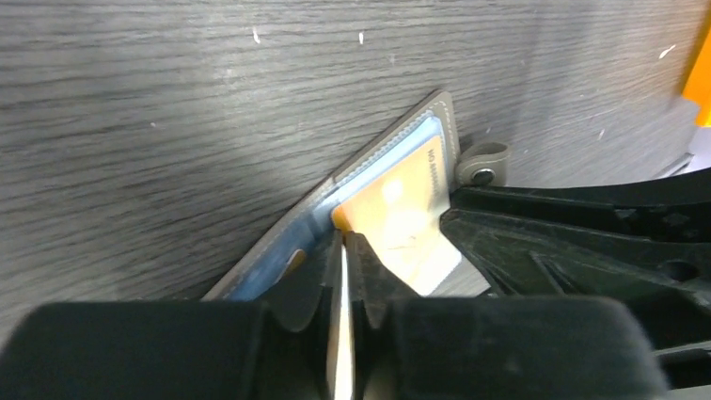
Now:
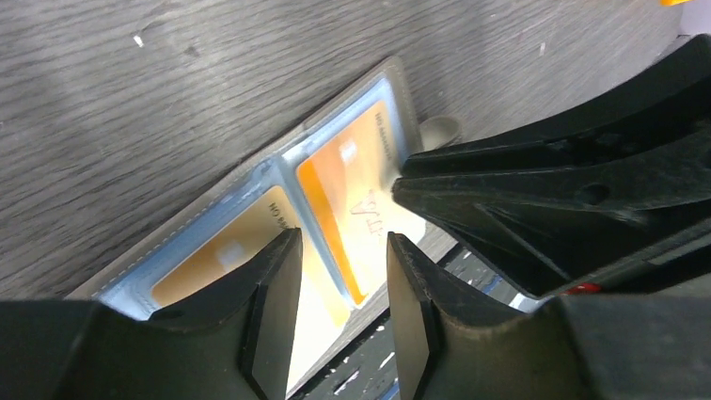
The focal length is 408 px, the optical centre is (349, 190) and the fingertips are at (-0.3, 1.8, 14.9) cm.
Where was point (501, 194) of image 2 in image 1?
[574, 249]
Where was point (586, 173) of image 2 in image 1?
[668, 249]
